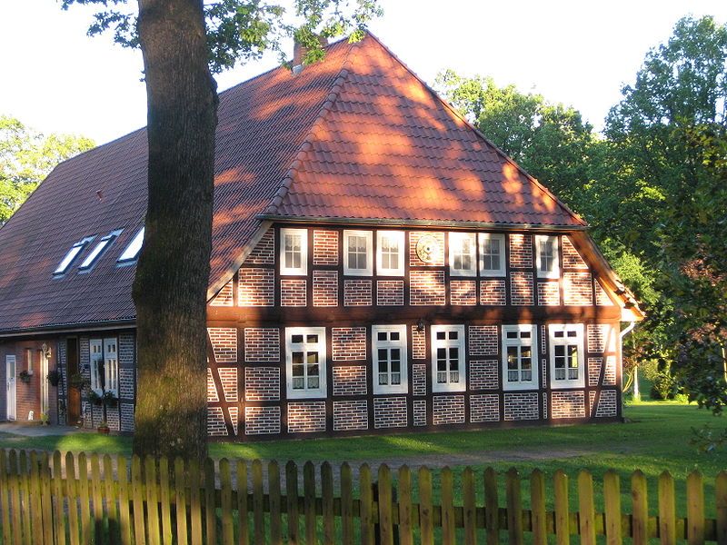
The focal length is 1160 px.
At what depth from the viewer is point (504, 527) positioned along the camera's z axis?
20.8ft

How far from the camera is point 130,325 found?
2525cm

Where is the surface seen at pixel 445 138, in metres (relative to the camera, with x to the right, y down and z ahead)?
(2.06, -3.36, 28.98)

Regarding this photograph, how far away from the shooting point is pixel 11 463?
9.59 m

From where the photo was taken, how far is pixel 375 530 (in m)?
6.92

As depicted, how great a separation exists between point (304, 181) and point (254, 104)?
706cm

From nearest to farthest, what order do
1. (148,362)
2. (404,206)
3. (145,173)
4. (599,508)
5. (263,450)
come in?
(148,362), (599,508), (263,450), (404,206), (145,173)

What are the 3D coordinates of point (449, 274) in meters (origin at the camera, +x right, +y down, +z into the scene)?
(2.02, 0.05, 27.17)

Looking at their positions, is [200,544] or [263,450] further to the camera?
[263,450]

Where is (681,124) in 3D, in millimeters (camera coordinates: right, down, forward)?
(2699, -1255, 9836)

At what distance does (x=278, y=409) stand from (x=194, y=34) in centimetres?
1628

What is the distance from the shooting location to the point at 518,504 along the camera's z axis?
6219mm

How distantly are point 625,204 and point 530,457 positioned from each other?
31.9 ft

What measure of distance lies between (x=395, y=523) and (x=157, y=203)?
3.91 meters

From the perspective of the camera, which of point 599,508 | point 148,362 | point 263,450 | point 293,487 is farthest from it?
point 263,450

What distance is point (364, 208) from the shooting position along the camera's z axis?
85.0 ft

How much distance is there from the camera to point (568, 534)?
6023 mm

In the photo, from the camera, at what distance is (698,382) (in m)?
8.26

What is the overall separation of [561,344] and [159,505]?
841 inches

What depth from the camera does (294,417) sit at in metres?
25.3

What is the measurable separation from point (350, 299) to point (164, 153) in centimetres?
1647

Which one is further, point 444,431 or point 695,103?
point 695,103

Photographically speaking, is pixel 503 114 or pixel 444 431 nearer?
pixel 444 431
